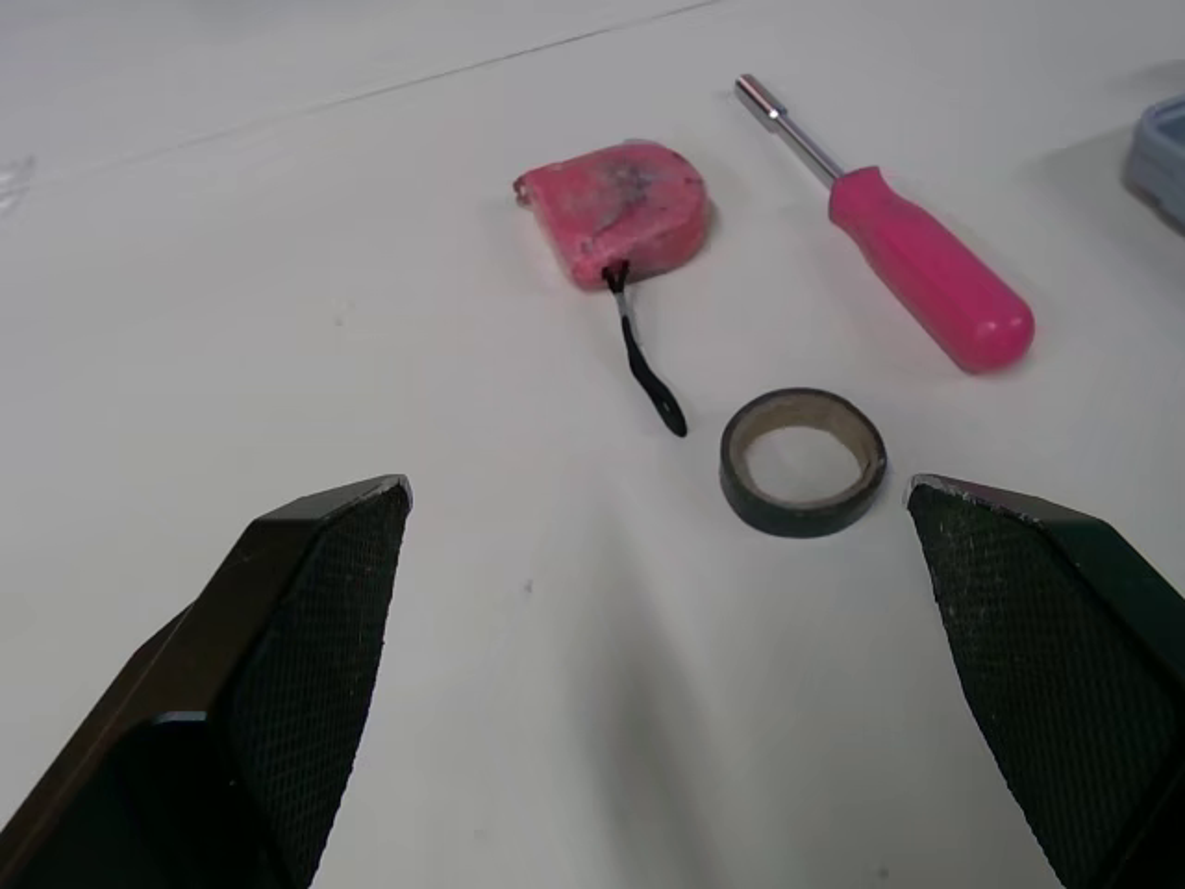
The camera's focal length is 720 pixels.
Prompt: Which side of the frame, right or left, holds the dark tape roll at <811, 408>?
Response: right

Prompt: Suppose the right side of the image were blacked out. Would the pink-handled screwdriver at <960, 300> be hidden?
Response: yes

